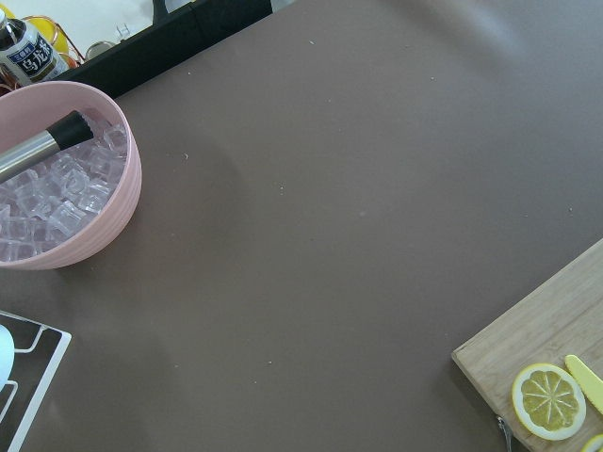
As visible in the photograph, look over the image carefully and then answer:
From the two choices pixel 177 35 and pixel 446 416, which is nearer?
pixel 446 416

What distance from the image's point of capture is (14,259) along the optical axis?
15.73 inches

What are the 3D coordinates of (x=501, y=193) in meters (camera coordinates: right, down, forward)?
(0.207, -0.036, 0.454)

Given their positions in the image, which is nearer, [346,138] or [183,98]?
[346,138]

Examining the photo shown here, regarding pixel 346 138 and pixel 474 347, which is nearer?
pixel 474 347

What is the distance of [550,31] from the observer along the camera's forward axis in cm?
52.8

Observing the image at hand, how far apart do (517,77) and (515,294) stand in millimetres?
260

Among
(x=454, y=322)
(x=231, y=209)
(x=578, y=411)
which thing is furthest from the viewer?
(x=231, y=209)

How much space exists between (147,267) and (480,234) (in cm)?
34.3

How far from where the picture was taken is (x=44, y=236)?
1.335ft

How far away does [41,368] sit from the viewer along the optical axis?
1.391ft

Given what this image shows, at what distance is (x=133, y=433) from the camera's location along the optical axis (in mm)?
397

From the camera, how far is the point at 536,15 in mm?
540

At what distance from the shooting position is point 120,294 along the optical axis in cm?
45.2

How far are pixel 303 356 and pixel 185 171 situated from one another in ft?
0.810

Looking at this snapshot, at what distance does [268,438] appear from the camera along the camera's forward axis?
385 millimetres

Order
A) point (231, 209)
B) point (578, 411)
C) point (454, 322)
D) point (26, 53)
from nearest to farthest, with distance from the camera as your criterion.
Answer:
point (578, 411) → point (454, 322) → point (231, 209) → point (26, 53)

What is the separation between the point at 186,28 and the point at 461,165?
370 mm

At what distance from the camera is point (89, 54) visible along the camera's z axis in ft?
2.139

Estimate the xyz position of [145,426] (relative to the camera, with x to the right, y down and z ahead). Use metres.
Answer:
(-0.142, 0.180, 0.399)

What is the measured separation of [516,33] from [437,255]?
12.20 inches

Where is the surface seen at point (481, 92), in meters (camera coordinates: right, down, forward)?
(0.207, -0.156, 0.504)

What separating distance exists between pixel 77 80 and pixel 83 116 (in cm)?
9.6
